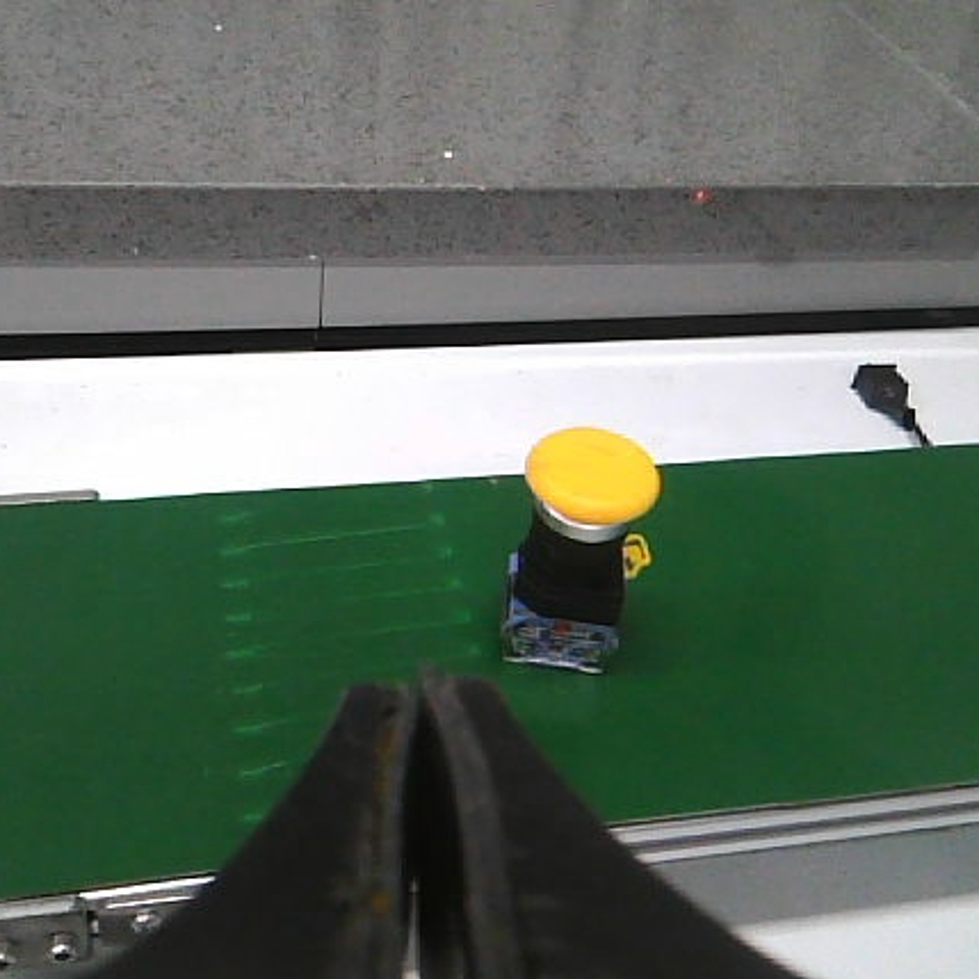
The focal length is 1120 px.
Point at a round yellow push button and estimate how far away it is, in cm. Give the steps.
Location: (587, 473)
Endpoints: (528, 475), (658, 475)
Apparent span = 658 − 528 = 130 px
True span ≈ 3.7 cm
Depth = focal length × true span / apparent span = 1120 × 3.7 / 130 = 31.9 cm
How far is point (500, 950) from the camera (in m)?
0.069
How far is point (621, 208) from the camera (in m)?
0.554
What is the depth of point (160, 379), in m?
0.563
